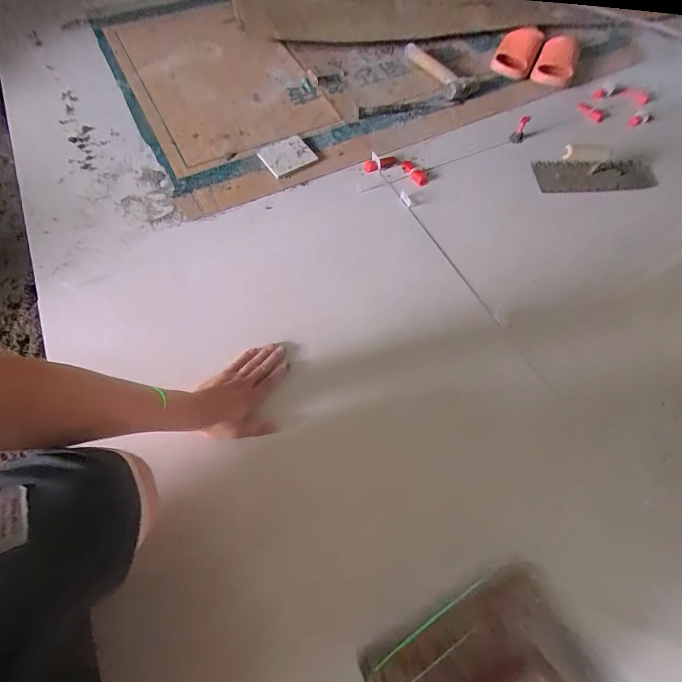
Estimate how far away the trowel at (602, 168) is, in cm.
82.9
